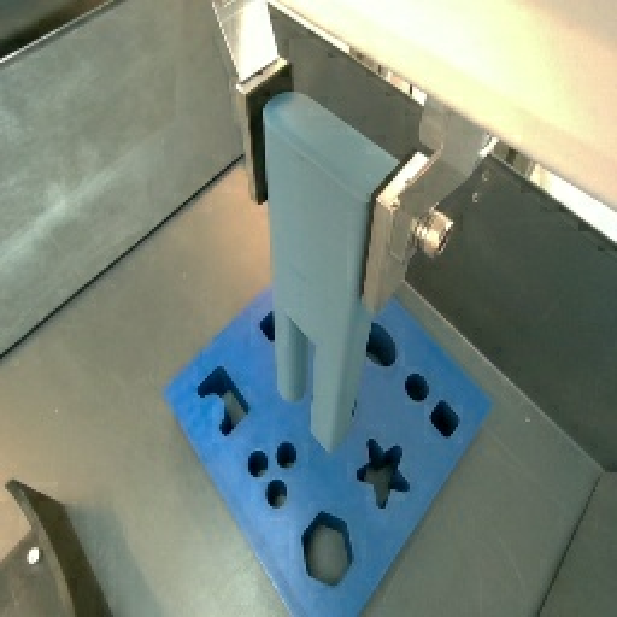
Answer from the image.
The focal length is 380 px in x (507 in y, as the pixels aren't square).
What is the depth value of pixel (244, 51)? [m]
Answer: That's 0.123 meters.
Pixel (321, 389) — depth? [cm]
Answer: Roughly 19.0 centimeters.
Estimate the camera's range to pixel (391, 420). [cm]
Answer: It's about 35.0 centimeters away.
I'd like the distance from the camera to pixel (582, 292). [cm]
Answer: It's 33.2 centimeters away.
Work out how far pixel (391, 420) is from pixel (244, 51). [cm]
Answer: About 28.7 centimeters.
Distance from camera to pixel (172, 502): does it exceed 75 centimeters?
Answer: No
